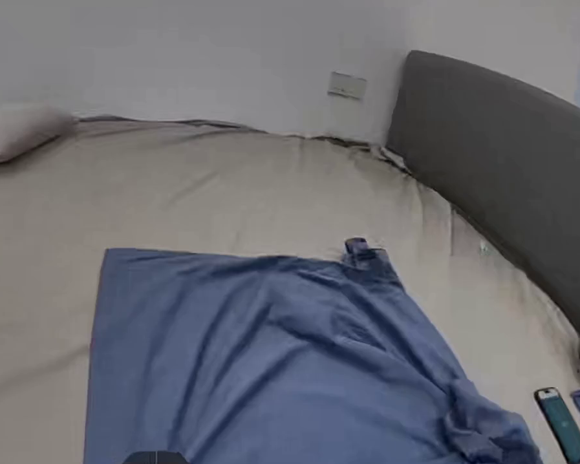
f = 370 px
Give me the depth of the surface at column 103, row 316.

43.1cm.

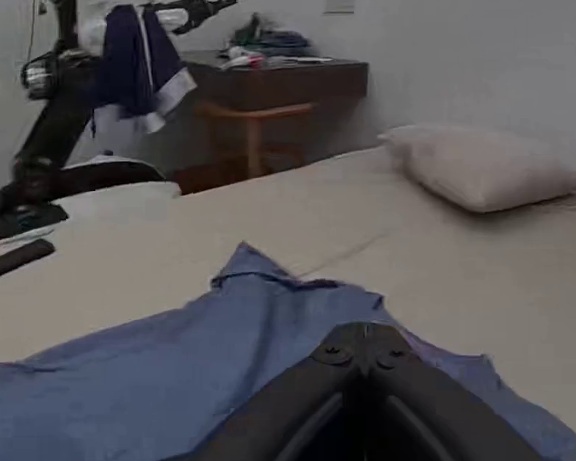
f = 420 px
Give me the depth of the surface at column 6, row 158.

168.7cm.

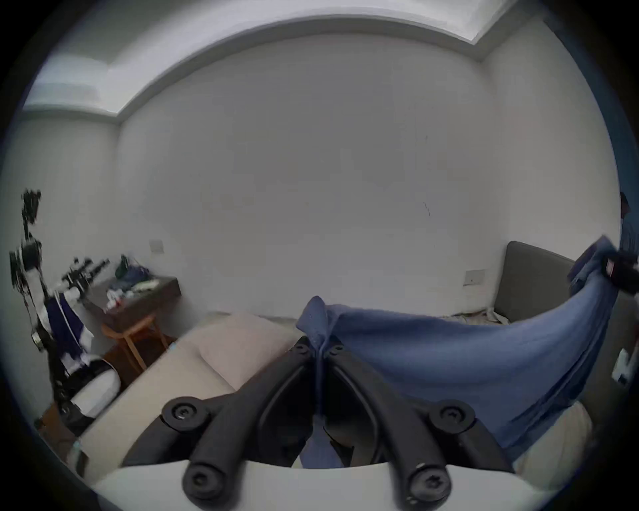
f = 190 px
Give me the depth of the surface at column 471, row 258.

89.3cm.

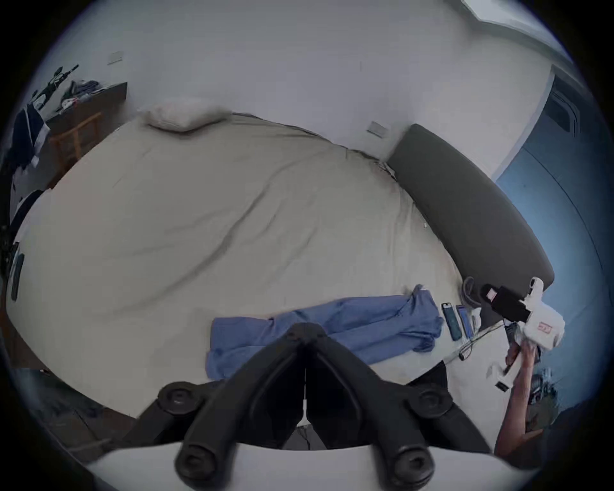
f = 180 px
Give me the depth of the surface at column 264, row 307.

33.5cm.

